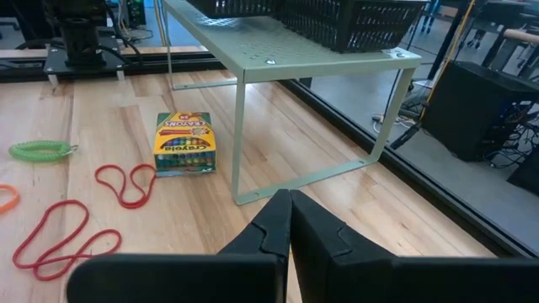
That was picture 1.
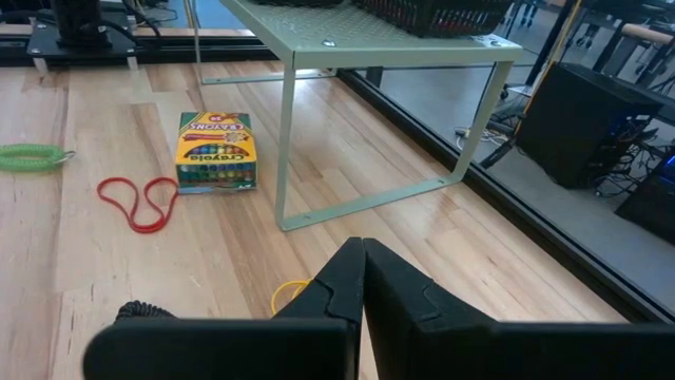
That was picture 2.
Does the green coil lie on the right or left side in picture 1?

left

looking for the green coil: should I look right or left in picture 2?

left

